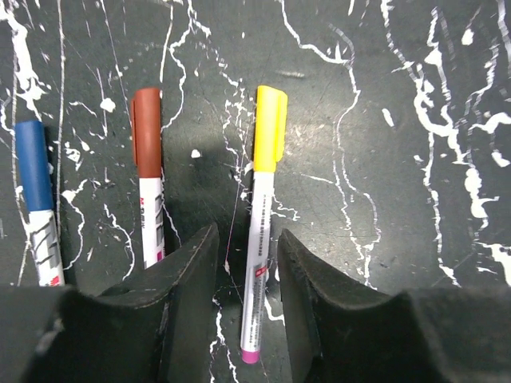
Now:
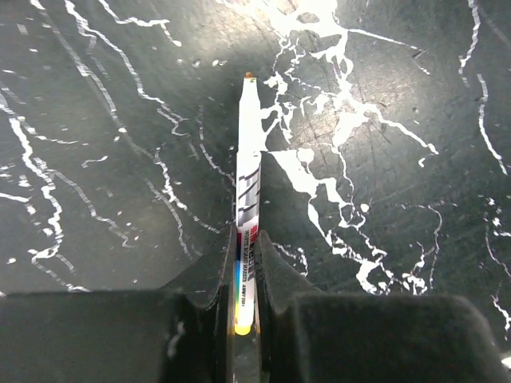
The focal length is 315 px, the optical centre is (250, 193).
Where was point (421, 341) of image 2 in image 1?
on the gripper
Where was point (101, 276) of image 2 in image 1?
out of view
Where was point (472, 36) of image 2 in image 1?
out of view
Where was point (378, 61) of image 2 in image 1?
out of view
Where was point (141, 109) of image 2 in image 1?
out of view
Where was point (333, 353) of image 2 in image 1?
on the gripper
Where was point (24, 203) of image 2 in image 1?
out of view
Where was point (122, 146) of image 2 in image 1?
out of view
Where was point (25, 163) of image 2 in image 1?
out of view
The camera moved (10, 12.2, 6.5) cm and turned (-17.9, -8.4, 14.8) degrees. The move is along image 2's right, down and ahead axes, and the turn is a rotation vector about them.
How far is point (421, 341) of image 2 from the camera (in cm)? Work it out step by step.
Match in image 1: it moves with the camera, so can't triangulate
Estimated depth: about 3.2 cm
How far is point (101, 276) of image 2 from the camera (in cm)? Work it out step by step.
Match in image 1: out of view, so can't triangulate
Estimated depth: about 18.2 cm
